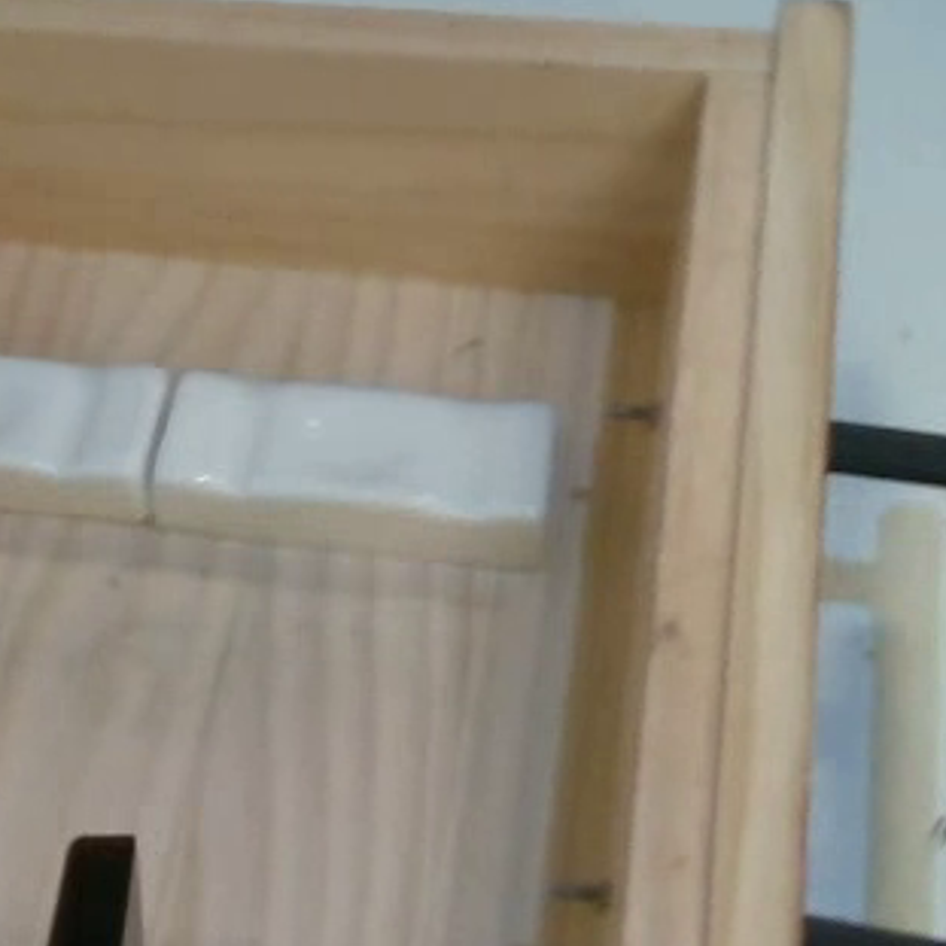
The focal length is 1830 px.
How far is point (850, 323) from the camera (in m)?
0.543
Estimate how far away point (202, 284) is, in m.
0.543
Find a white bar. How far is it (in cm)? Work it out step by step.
Pixel: (403, 473)
Edges: (158, 448), (549, 487)
Apparent size = √((549 − 158)² + (487 − 448)²) = 393 px
True size ≈ 10.3 cm
Depth = focal length × true size / apparent size = 1830 × 10.3 / 393 = 48.0 cm
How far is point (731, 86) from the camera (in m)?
0.440
